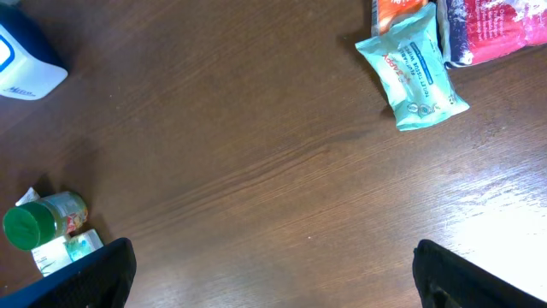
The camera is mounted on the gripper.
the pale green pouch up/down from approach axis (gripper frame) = up: 4.7 cm
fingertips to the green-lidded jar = 44.6 cm
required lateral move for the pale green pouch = right
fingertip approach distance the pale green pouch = 23.3 cm
